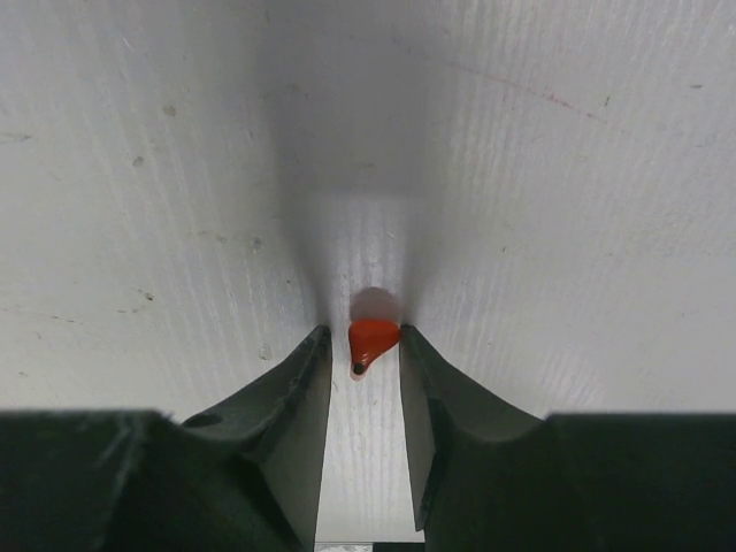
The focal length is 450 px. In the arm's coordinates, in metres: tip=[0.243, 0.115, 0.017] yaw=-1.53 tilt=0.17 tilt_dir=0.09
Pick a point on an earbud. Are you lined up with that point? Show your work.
Earbud: at (373, 337)
Going straight down, the gripper lands at: (365, 332)
Gap right in the picture ≈ 0.003 m
Gap up in the picture ≈ 0.001 m
Picture right, in the arm's axes = (cos(yaw), sin(yaw)) = (cos(-1.53), sin(-1.53)) = (0.041, -0.999)
Picture up, in the arm's axes = (-sin(yaw), cos(yaw)) = (0.999, 0.041)
Move = gap right × picture right + gap up × picture up = 0.003 × (0.041, -0.999) + 0.001 × (0.999, 0.041) = (0.001, -0.003) m
Goal = tip + move = (0.243, 0.115) + (0.001, -0.003) = (0.244, 0.112) m
Distance to move = √(0.001² + (-0.003)²) = 0.003 m
Lined up (within 0.02 m)? 0.003 < 0.02, so yes
